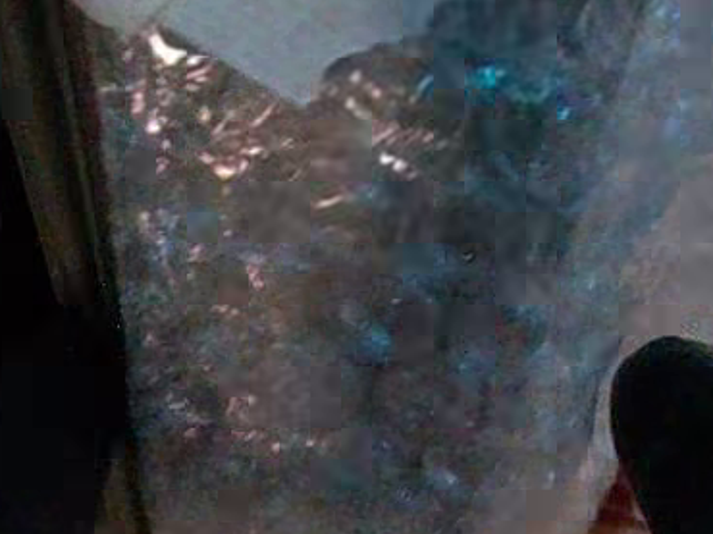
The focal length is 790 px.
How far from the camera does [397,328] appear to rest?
0.086m

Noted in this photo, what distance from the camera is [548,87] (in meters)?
0.076

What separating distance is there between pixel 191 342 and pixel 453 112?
37mm

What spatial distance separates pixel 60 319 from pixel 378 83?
4.2cm

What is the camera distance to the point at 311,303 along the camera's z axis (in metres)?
0.084

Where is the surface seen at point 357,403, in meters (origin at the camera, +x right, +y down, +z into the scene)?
(0.000, 0.016, 0.090)

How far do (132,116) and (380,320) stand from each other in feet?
0.108

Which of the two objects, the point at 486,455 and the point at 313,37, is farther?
the point at 486,455

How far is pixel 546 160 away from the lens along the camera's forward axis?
3.15 inches

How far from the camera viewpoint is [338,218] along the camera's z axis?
0.080 m

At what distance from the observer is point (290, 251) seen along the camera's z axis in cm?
8.2

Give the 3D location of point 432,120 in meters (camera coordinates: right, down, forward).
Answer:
(0.007, -0.014, 0.075)

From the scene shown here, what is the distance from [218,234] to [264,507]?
38mm

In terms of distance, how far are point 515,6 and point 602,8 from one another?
0.037ft

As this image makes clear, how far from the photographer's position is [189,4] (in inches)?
2.70

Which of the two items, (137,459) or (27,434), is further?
(137,459)

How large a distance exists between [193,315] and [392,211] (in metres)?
0.024

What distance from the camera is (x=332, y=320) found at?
8.5 centimetres

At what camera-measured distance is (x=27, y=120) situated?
0.243 feet

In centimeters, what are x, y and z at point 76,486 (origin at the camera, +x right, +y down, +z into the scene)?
(-2.9, 2.3, 7.9)
